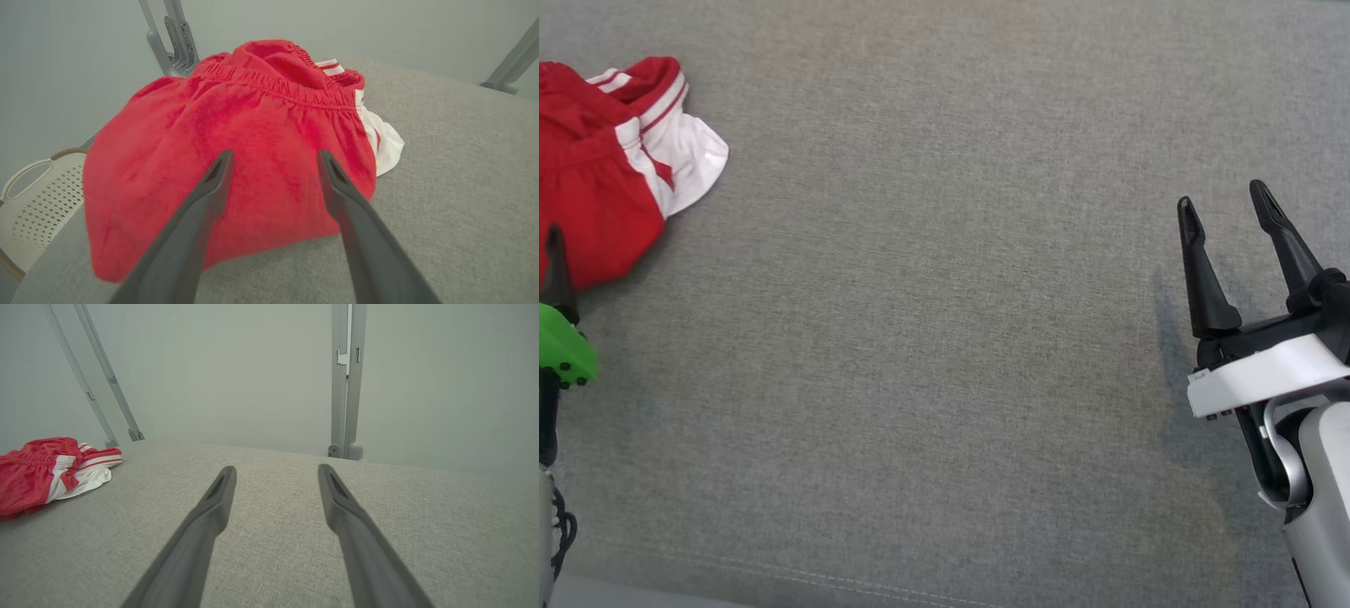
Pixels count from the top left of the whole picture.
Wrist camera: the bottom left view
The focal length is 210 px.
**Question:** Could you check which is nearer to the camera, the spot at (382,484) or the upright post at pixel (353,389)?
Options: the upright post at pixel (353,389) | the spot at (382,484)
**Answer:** the spot at (382,484)

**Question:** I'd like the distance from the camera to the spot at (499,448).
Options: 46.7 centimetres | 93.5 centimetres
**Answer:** 46.7 centimetres

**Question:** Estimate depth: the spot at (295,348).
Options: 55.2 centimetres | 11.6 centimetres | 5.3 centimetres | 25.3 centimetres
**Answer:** 55.2 centimetres

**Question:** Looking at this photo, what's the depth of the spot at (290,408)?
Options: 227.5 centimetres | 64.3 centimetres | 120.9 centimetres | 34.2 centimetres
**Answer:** 64.3 centimetres

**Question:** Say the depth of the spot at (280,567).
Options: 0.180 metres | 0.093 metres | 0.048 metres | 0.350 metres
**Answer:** 0.180 metres

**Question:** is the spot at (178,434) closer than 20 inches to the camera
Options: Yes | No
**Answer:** No

